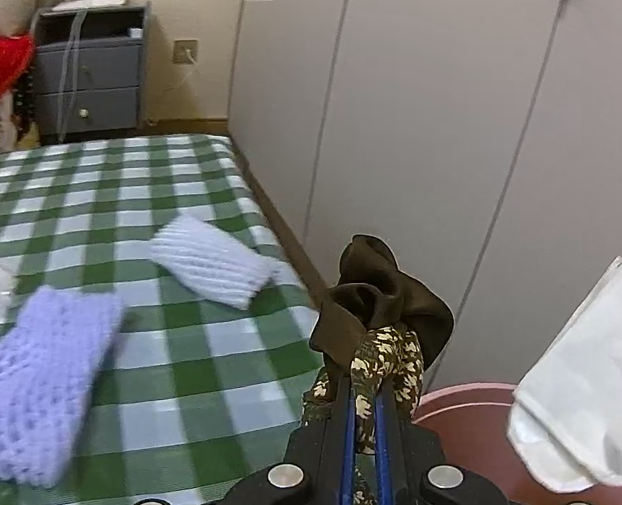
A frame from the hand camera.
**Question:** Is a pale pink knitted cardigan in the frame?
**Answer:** Nope

**Question:** Give me the range from the camera to the dark floral cloth scrap. Measure in centimetres. If it isn't there, say "None".
**Answer:** About 13.6 centimetres

**Question:** Quick one: depth of the grey nightstand (centimetres)? If it isn't there, say "None".
**Answer:** About 101.9 centimetres

